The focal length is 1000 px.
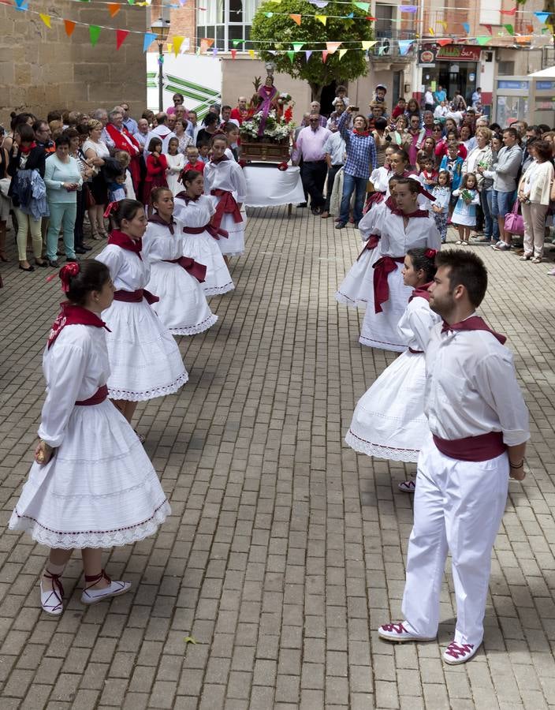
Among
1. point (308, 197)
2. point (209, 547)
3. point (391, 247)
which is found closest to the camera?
point (209, 547)

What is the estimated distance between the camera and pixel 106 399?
16.4ft

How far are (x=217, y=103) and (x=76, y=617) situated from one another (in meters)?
26.9

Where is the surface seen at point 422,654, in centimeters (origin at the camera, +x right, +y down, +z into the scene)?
(69, 142, 472)

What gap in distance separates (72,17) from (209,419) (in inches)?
624

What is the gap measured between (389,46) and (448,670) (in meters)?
43.7

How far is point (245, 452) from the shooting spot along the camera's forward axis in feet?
24.0

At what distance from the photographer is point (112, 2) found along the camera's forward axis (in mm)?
21109

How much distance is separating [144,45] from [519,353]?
13.3m

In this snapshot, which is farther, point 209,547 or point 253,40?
point 253,40

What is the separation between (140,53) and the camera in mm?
22359

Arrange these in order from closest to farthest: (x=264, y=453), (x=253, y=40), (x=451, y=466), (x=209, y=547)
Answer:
(x=451, y=466), (x=209, y=547), (x=264, y=453), (x=253, y=40)

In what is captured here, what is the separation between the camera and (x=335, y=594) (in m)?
5.29

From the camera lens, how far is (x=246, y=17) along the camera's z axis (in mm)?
43812

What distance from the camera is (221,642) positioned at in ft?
15.8

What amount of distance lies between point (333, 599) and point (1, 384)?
4585 millimetres

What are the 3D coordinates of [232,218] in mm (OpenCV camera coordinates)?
(-604, -1822, 13289)

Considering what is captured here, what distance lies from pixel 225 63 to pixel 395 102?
920 cm

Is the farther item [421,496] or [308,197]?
[308,197]

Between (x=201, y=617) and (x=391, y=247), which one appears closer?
(x=201, y=617)

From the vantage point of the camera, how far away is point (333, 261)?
1470 centimetres

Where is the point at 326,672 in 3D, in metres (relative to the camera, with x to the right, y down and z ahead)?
(0.23, 1.46, 4.57)

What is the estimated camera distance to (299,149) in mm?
18781
